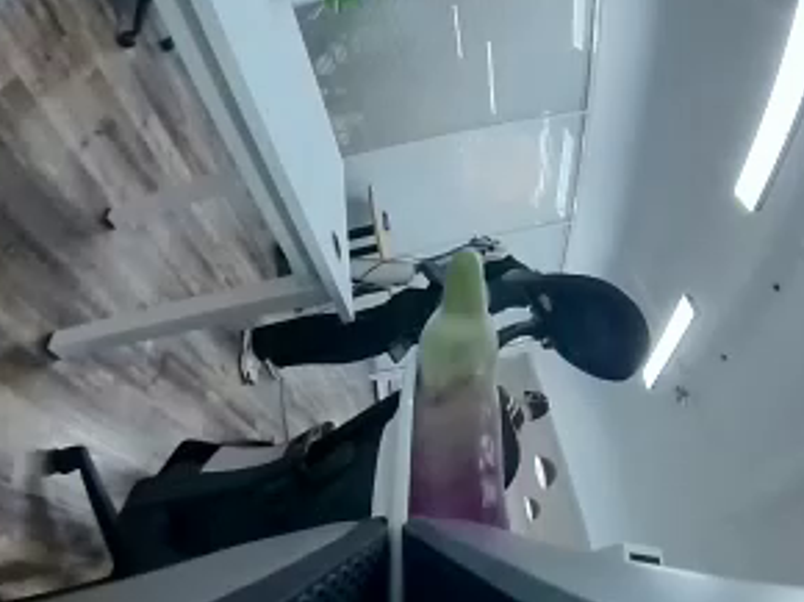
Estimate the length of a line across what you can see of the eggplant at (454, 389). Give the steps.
Actual size ≈ 2.7 cm
Edge pixels: (414, 389), (497, 389)
Size in the image = 497 - 414 = 83 px
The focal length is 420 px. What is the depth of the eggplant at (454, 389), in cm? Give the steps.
Distance from the camera = focal length * actual size / size in the image = 420 * 2.7 / 83 = 13.7 cm
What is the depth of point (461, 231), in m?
3.538
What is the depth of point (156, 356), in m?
1.335
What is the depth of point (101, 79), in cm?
119.4
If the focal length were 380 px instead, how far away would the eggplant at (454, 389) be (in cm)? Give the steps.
Distance from the camera = focal length * actual size / size in the image = 380 * 2.7 / 83 = 12.4 cm
